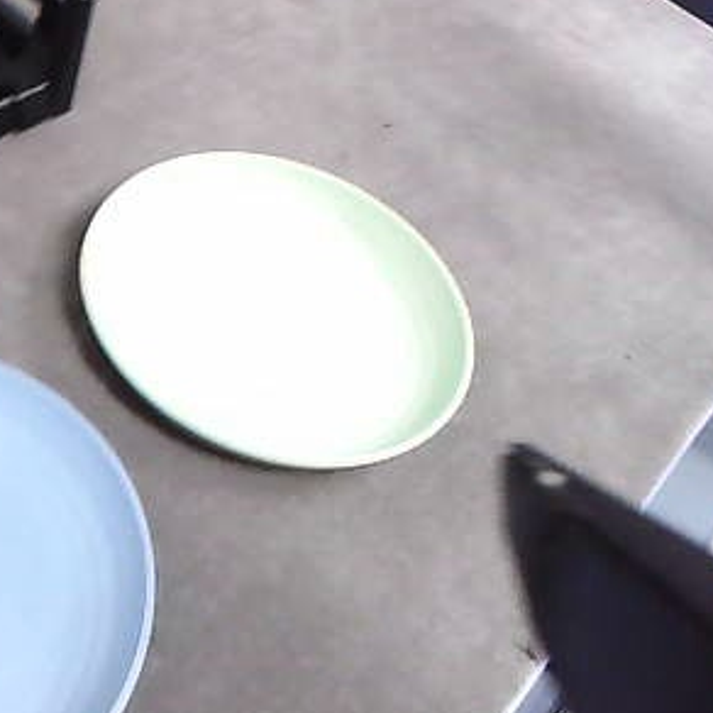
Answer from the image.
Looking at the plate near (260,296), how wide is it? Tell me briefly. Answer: Something like 20.1 cm.
